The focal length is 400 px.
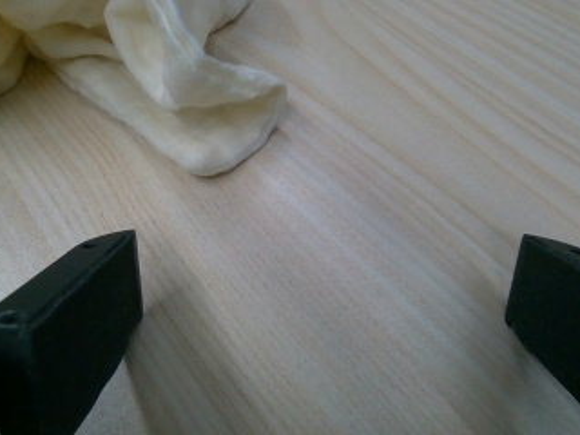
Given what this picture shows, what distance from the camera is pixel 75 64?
0.131m

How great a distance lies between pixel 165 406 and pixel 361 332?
48mm

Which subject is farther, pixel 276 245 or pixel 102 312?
pixel 276 245

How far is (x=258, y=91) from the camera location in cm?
12.0

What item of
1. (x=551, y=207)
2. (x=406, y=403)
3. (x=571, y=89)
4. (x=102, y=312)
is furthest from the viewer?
(x=571, y=89)

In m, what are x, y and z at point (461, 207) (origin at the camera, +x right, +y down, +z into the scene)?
(0.048, -0.003, 0.112)

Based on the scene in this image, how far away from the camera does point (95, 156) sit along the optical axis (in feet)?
0.394

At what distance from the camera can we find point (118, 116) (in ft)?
0.415

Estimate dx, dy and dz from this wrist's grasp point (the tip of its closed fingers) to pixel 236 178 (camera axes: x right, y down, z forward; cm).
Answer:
(-2.3, -1.8, 0.4)

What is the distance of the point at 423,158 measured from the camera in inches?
4.70

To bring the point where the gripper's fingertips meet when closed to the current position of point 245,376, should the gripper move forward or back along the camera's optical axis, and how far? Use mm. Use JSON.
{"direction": "back", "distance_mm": 21}

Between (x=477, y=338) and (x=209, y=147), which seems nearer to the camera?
(x=477, y=338)

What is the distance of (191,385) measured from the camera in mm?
91

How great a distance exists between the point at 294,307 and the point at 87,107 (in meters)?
0.095

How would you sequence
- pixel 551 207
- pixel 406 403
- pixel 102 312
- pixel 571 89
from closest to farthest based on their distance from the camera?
pixel 102 312, pixel 406 403, pixel 551 207, pixel 571 89

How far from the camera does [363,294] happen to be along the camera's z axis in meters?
0.100

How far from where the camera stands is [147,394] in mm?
90

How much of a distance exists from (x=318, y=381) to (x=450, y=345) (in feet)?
0.108

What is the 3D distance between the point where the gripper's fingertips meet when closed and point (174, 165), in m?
0.048

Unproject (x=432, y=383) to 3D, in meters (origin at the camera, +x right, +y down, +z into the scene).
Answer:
(0.033, 0.038, 0.090)

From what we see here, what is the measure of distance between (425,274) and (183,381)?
0.214 feet

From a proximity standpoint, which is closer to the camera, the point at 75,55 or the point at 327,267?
the point at 327,267

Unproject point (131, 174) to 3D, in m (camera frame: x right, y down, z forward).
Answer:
(-0.048, -0.013, 0.117)

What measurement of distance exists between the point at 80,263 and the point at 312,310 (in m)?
0.055

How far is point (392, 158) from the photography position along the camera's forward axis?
119 mm

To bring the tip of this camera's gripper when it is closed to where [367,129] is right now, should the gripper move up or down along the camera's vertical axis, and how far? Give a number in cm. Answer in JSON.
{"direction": "up", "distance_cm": 3.4}
